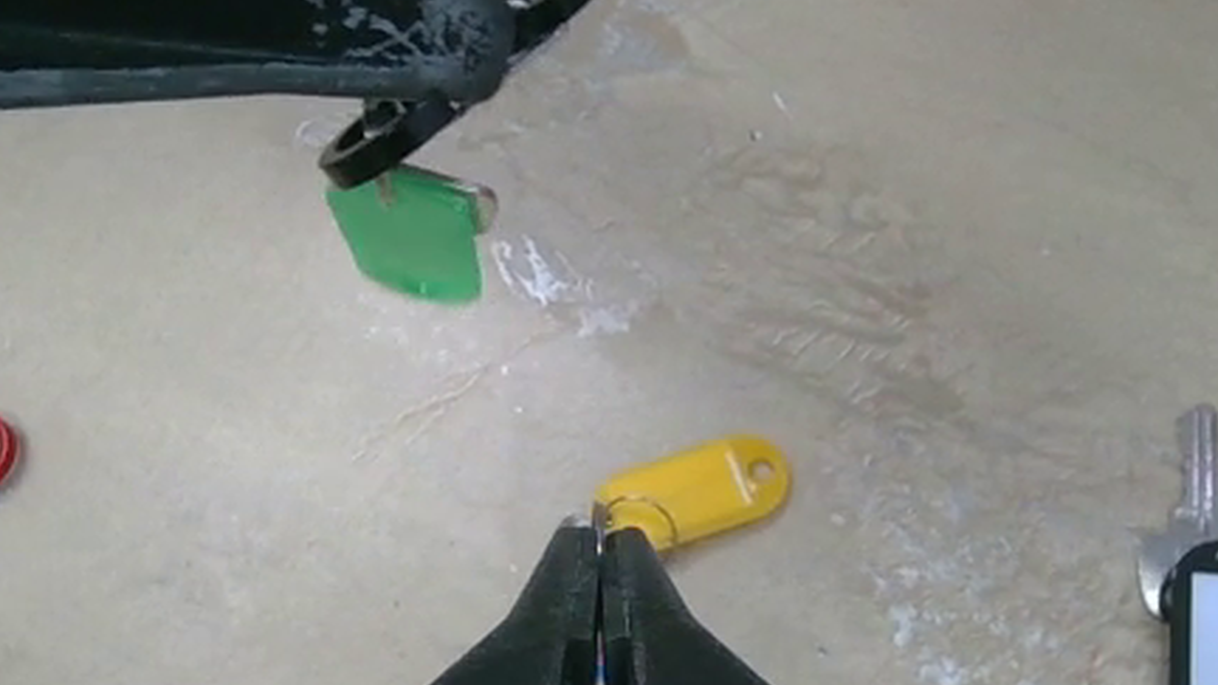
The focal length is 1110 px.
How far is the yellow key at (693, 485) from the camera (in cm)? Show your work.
Real size ≈ 2.2 cm
Edges: (682, 452), (711, 537)
Size in the image = √((711 - 682)² + (537 - 452)²) = 90 px
Depth = focal length · real size / size in the image = 1110 · 2.2 / 90 = 27.1 cm
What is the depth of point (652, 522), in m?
0.26
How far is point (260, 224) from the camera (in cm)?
31.3
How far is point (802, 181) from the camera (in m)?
0.30
